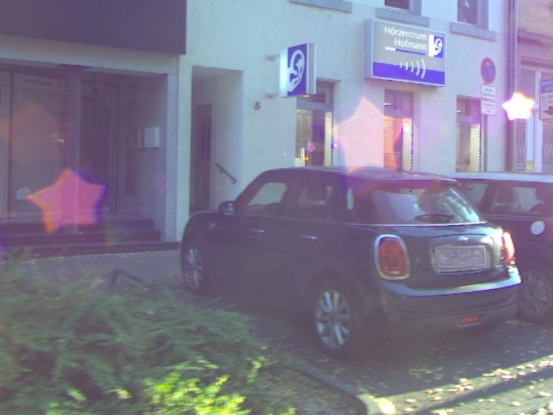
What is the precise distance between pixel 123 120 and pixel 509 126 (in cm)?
887

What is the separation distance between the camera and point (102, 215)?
11.7 meters

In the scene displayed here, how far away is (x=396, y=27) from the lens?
43.2 feet

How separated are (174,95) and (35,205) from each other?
121 inches

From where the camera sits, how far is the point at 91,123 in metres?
12.2

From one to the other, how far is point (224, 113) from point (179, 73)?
1351 mm

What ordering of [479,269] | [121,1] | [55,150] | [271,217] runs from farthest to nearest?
[55,150] > [121,1] > [271,217] > [479,269]

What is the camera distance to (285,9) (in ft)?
38.9

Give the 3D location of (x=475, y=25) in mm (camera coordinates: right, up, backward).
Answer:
(4480, 3948, -14870)

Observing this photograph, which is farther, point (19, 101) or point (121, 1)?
point (19, 101)

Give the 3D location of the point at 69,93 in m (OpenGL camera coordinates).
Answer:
(-3.17, 1.68, -9.94)

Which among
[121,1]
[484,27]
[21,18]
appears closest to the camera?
[21,18]

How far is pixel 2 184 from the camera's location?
1056 centimetres

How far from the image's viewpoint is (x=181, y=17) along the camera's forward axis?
1072 cm

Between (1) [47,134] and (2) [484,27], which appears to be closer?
(1) [47,134]

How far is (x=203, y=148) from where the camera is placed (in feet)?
45.1

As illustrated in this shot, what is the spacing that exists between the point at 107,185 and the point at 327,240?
26.4 feet

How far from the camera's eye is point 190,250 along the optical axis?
24.4ft

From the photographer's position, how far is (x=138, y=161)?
11.4m

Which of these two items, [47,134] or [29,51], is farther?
[47,134]

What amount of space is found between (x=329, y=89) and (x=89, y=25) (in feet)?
16.2

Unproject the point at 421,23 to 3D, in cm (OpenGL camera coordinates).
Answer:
(305, 373, -1382)

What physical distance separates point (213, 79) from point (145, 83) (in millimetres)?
1489
